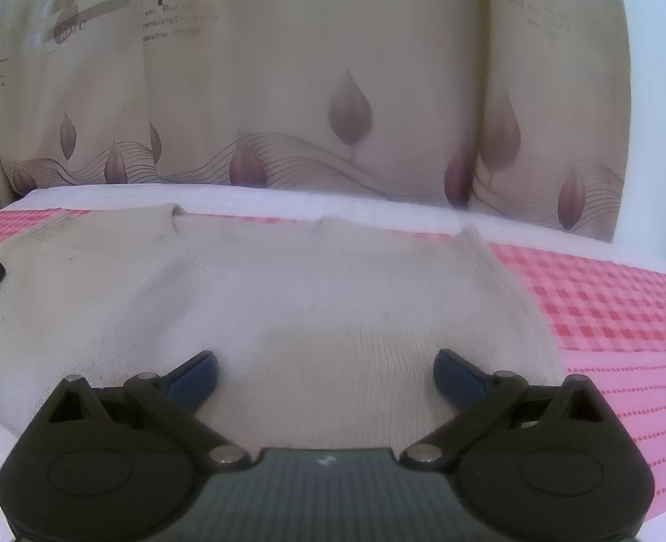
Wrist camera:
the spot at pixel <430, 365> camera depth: 5.6 inches
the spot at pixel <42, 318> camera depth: 5.9 inches
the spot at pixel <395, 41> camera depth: 12.5 inches
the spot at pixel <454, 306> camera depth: 6.8 inches
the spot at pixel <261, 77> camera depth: 14.3 inches
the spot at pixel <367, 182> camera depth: 16.4 inches
